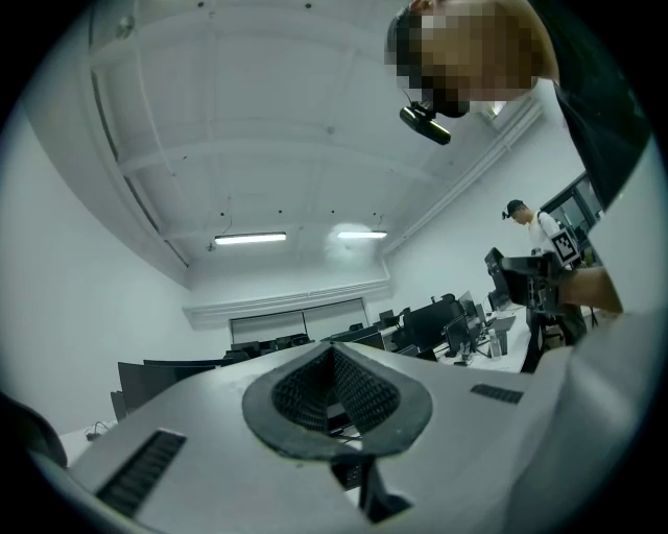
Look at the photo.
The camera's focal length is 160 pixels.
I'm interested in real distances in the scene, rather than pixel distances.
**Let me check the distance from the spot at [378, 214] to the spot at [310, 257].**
2.03 m.

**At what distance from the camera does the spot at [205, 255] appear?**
3.14 m.

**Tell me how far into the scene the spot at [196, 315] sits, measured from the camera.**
2.89 m.

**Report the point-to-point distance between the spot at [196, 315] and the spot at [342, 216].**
4.09 m.

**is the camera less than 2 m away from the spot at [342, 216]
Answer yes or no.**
No.

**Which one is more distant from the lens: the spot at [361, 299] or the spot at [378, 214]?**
The spot at [361, 299].

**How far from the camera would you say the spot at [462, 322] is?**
1.13 m.

